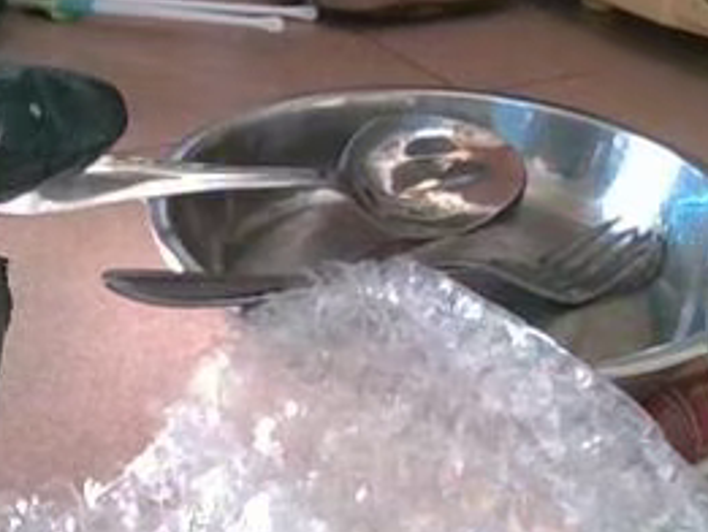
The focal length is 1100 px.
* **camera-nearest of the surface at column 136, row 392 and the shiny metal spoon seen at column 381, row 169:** The surface at column 136, row 392.
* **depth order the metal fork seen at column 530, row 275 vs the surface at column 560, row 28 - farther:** The surface at column 560, row 28.
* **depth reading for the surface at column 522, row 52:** 482 mm.
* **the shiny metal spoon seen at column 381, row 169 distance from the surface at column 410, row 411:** 154 mm.
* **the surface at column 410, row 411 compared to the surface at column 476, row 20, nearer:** The surface at column 410, row 411.
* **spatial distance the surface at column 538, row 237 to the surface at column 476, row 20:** 225 mm.
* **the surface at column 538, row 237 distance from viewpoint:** 321 mm.
